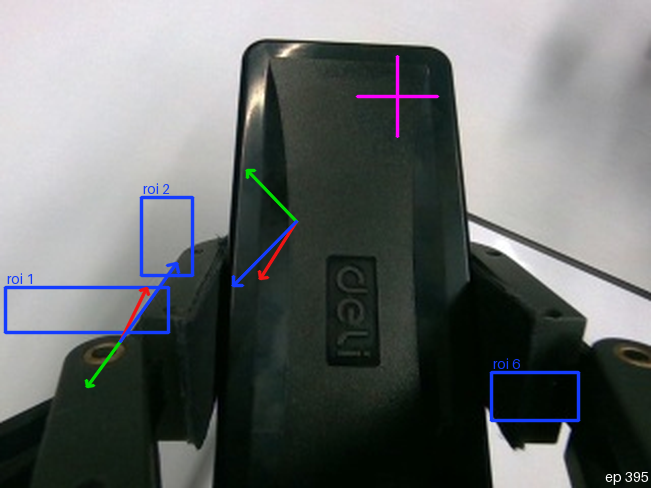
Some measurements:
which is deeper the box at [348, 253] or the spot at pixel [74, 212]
the spot at pixel [74, 212]
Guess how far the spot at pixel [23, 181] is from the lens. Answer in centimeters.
17.7 centimetres
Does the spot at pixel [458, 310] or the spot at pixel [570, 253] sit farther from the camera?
the spot at pixel [570, 253]
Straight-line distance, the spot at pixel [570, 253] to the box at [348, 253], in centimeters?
16.1 centimetres
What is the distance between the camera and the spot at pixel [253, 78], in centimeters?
9.0 centimetres
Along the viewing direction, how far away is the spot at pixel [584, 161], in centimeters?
22.5 centimetres
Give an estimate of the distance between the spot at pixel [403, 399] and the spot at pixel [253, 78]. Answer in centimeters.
6.8 centimetres
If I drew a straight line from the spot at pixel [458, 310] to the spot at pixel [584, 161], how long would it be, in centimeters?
18.5 centimetres
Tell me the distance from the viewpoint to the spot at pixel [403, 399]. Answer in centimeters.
7.5 centimetres
